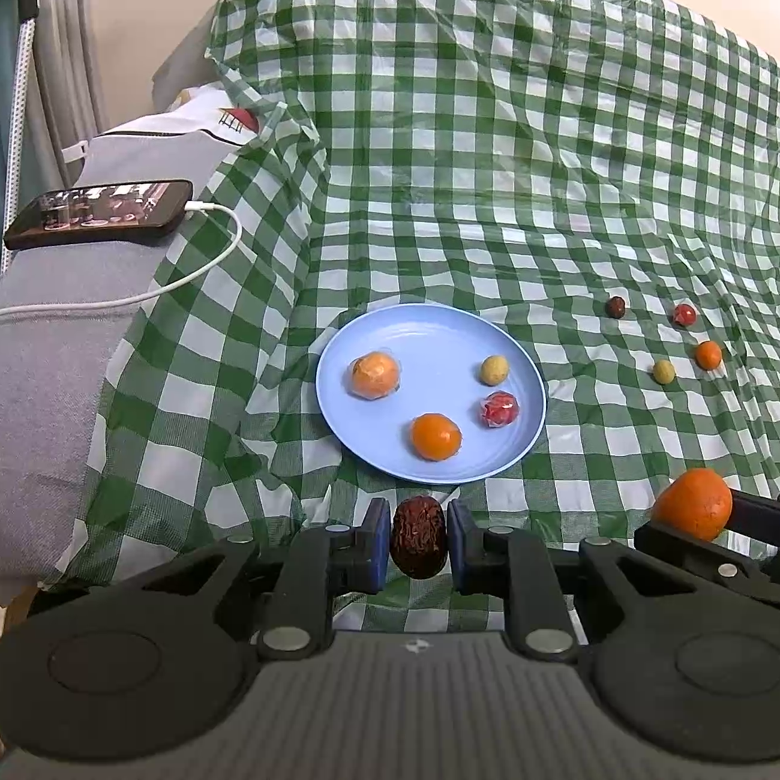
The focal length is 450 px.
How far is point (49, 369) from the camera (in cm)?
18.6
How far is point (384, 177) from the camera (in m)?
0.60
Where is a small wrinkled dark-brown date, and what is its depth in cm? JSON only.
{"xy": [419, 534], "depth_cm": 12.7}
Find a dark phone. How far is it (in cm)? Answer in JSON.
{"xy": [128, 209], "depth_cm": 26.2}
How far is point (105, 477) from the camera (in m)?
0.18
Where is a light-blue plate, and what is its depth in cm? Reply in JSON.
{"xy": [441, 345], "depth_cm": 43.6}
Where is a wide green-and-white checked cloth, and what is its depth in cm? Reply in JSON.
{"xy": [518, 164], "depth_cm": 60.7}
